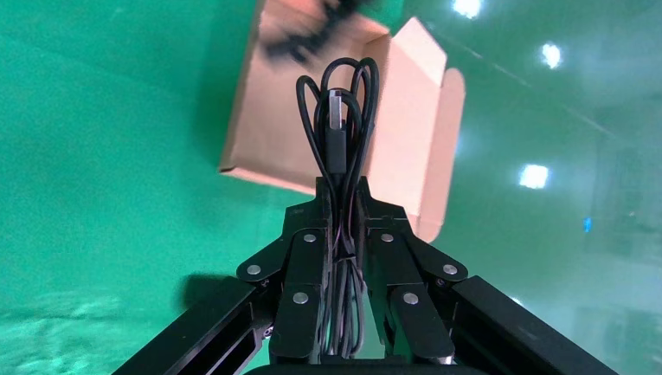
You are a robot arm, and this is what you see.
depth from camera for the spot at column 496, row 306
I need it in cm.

8.9 cm

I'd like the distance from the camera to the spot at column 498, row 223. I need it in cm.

75.7 cm

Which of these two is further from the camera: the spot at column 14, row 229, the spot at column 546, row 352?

the spot at column 14, row 229

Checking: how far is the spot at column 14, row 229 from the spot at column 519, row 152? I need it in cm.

82.7 cm

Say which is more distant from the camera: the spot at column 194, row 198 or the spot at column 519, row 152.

the spot at column 519, row 152

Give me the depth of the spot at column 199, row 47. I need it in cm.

43.2 cm

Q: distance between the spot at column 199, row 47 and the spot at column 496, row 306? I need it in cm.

43.6 cm

